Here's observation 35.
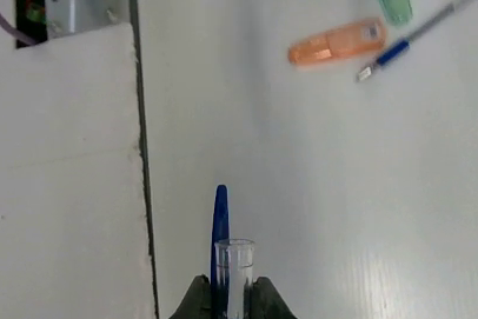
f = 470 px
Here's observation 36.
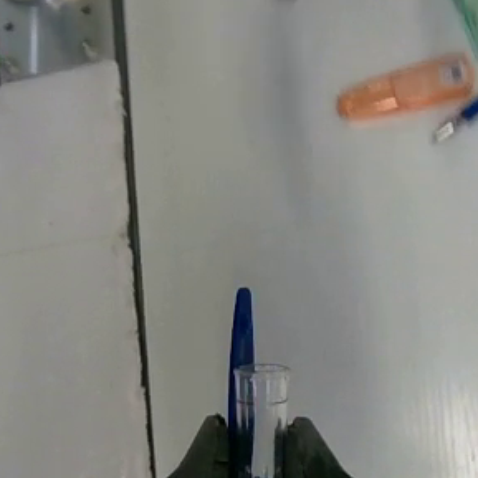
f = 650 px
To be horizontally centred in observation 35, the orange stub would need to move left.
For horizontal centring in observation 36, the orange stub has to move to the left.
